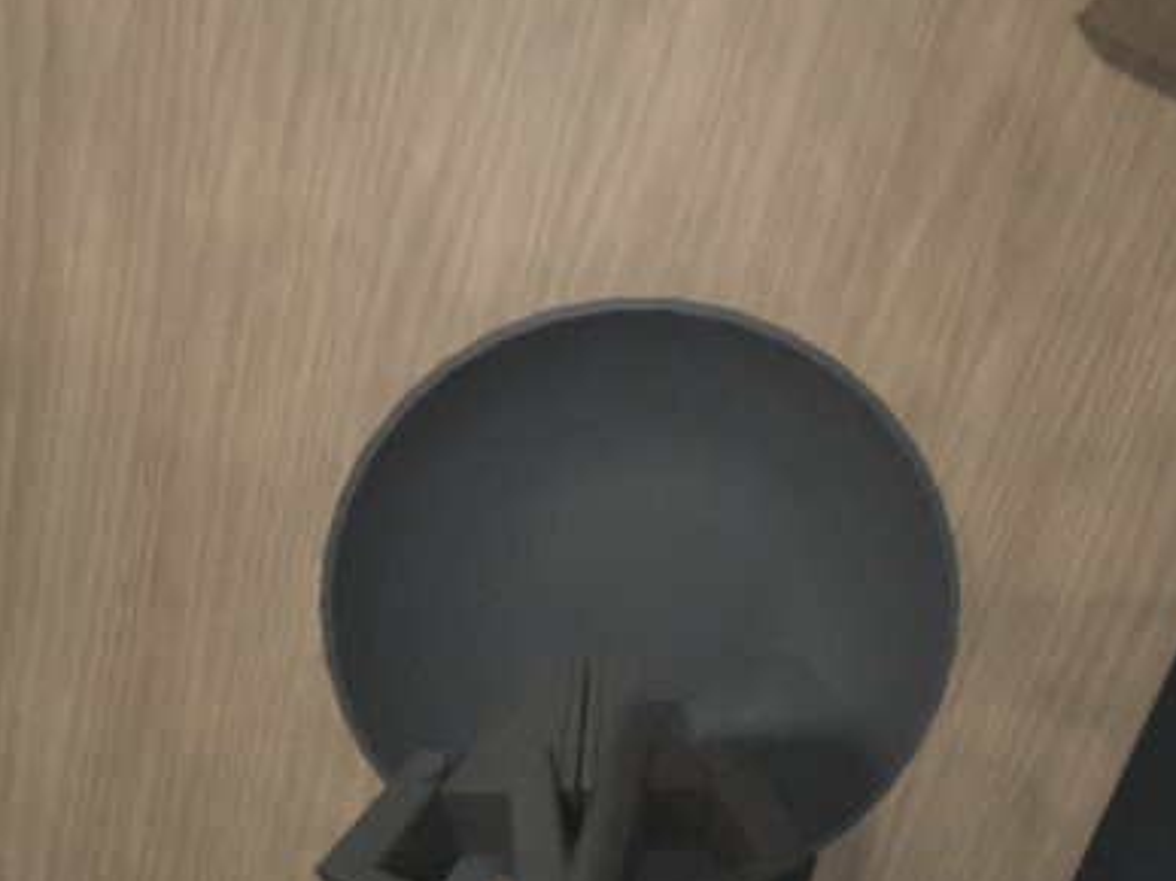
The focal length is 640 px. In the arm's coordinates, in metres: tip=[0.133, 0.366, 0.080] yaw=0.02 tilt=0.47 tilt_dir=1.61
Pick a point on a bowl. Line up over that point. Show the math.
Bowl: at (654, 542)
Where the gripper would land: (612, 575)
Gap right in the image: about 0.013 m
Gap up in the image: about 0.011 m
Image right, in the arm's axes = (cos(yaw), sin(yaw)) = (cos(0.02), sin(0.02)) = (1.000, 0.020)
Image up, in the arm's axes = (-sin(yaw), cos(yaw)) = (-0.020, 1.000)
Move = gap right * image right + gap up * image up = 0.013 * (1.000, 0.020) + 0.011 * (-0.020, 1.000) = (0.013, 0.011) m
Target = tip + move = (0.133, 0.366) + (0.013, 0.011) = (0.146, 0.377) m
Length of the move = sqrt(0.013^2 + 0.011^2) = 0.017 m
Lined up to begin with (within 0.02 m)? 0.017 < 0.02, so yes
